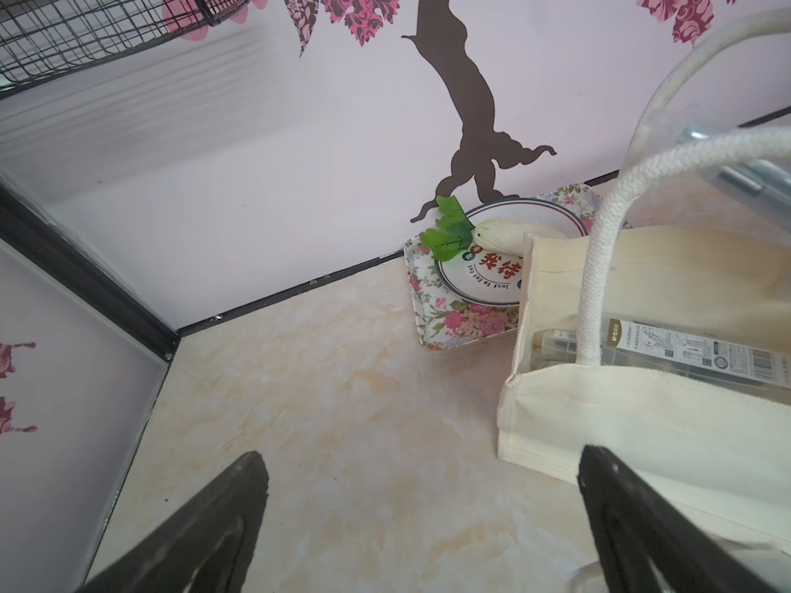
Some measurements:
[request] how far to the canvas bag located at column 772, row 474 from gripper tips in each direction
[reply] right 19.1 cm; down 7.8 cm; forward 5.4 cm
